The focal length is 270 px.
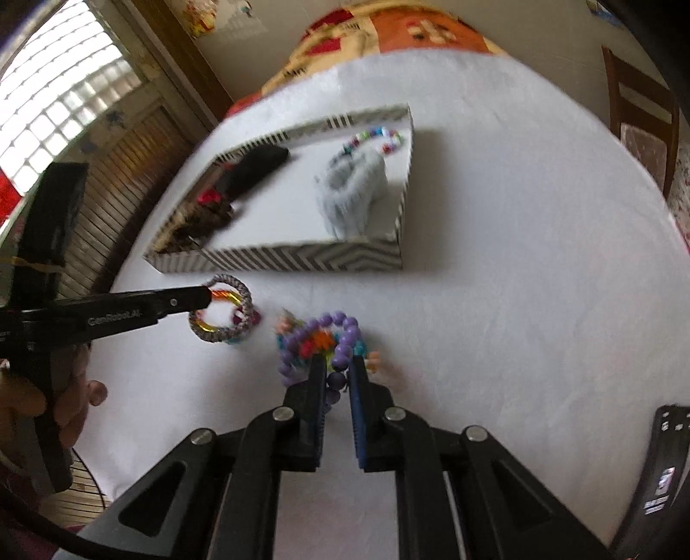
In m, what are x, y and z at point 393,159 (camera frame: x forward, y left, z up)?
(0.257, -0.067, 0.148)

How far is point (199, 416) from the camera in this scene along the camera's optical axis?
0.603 feet

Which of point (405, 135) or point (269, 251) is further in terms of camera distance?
point (405, 135)

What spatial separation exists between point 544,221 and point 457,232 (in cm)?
8.2

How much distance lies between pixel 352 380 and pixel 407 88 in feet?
1.396

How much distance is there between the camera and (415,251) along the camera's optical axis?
0.625ft

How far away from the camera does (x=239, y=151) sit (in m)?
0.371

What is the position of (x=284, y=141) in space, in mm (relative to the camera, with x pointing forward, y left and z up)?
(343, 72, 227)

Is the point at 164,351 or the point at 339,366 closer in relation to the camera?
the point at 339,366

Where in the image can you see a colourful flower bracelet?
(317, 340)

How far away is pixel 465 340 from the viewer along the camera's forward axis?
146 millimetres

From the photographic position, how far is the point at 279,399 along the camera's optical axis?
17.0cm

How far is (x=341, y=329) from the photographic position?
0.561 ft

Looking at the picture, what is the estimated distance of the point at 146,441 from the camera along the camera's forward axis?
190mm

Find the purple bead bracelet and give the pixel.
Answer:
[345,334]

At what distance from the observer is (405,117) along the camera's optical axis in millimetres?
265

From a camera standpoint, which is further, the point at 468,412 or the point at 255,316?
the point at 255,316

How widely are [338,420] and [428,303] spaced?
9.5 centimetres

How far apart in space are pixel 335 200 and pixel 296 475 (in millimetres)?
188
